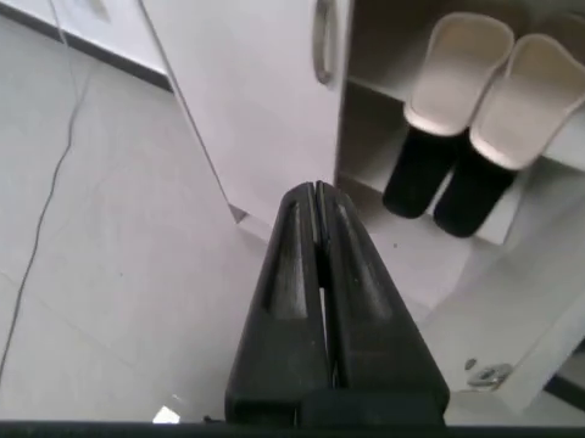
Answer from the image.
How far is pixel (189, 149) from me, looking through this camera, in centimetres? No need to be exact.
127 centimetres
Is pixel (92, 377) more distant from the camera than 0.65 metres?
yep
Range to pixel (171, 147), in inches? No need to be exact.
51 inches
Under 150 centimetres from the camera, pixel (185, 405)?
yep
